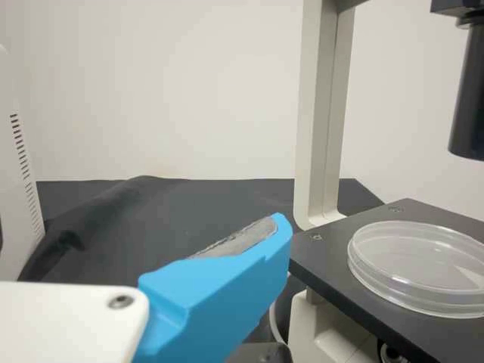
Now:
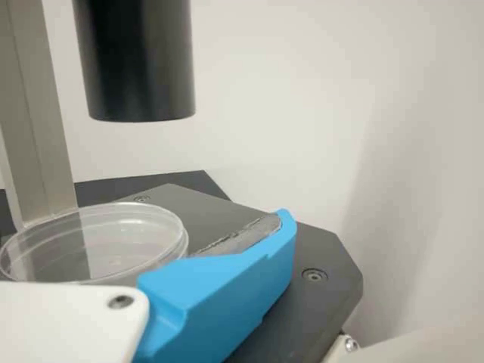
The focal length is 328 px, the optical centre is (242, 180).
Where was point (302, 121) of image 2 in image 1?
out of view
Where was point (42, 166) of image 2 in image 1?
[323, 200]
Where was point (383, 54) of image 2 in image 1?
out of view
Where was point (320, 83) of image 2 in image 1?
out of view
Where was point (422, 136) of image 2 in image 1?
out of view
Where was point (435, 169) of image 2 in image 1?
out of view
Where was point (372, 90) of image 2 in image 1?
out of view
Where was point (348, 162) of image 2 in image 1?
out of view
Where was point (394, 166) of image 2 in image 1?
out of view
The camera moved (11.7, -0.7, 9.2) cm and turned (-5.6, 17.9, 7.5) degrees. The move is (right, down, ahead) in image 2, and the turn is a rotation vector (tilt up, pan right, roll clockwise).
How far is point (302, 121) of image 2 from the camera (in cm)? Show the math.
Same point in image 1: out of view, so can't triangulate
Depth ≈ 44.4 cm
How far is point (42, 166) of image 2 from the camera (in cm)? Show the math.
Same point in image 1: (323, 200)
Lens distortion: small
Without the rotation = (323, 200) rotated by (5.6, -17.9, -7.5) degrees = (219, 164)
Shift in x = 219 - 42 = 177 px
Pixels from centre = 219 - 242 = -23 px
Depth = (focal length · move right - pixels from centre · move ahead) / shift = (328 · 11.7 - (-23) · 9.2) / 177 = (3837.6 - (-211.6)) / 177 = 4049.2 / 177 = 22.9 cm
